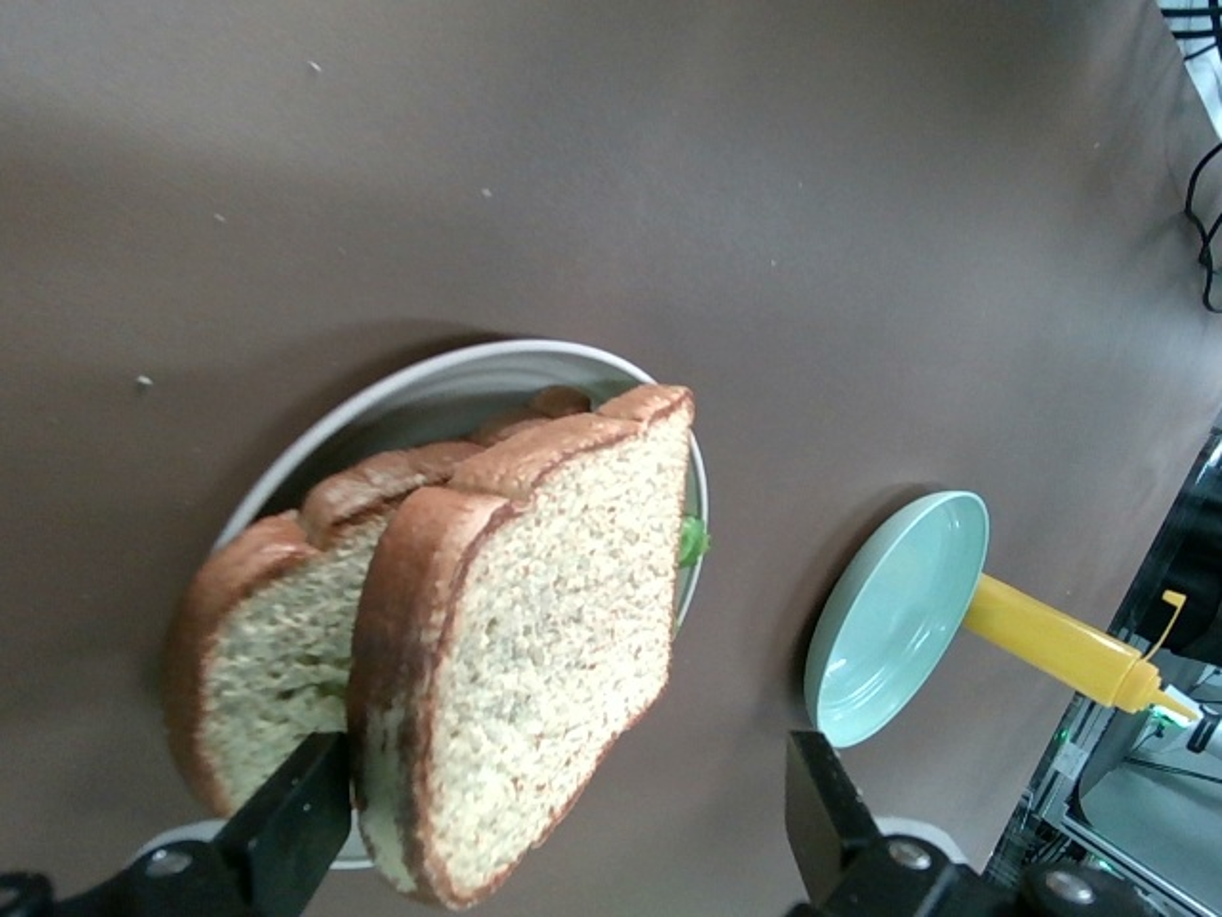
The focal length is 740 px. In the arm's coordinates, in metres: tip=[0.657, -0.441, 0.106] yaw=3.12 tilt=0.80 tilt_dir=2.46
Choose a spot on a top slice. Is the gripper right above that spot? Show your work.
Top slice: at (547, 631)
Going straight down, the gripper lands at: (533, 705)
Error right in the picture: about 0.010 m
Error up in the picture: about 0.014 m
Picture right, in the arm's axes = (cos(yaw), sin(yaw)) = (cos(3.12), sin(3.12)) = (-1.000, 0.022)
Picture up, in the arm's axes = (-sin(yaw), cos(yaw)) = (-0.022, -1.000)
Move = error right * picture right + error up * picture up = 0.010 * (-1.000, 0.022) + 0.014 * (-0.022, -1.000) = (-0.010, -0.014) m
Goal = tip + move = (0.657, -0.441) + (-0.010, -0.014) = (0.647, -0.455) m
Length of the move = sqrt((-0.010)^2 + (-0.014)^2) = 0.017 m
Lined up (within 0.02 m)? 0.017 < 0.02, so yes
